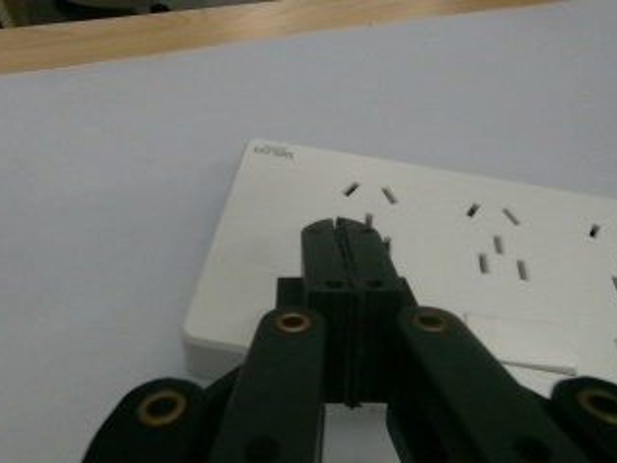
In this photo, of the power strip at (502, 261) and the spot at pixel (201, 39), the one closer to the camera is the power strip at (502, 261).
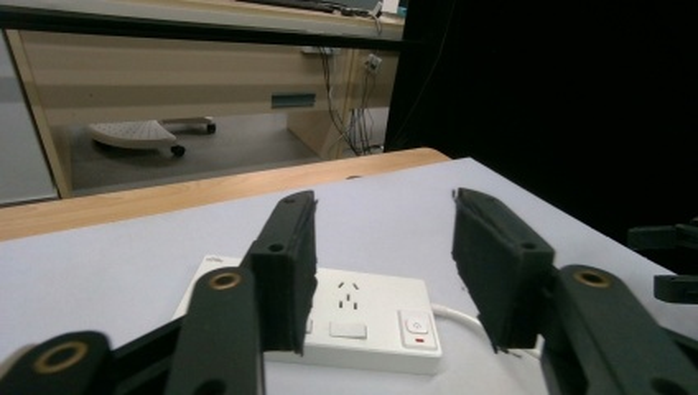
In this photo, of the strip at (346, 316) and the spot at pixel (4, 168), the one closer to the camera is the strip at (346, 316).
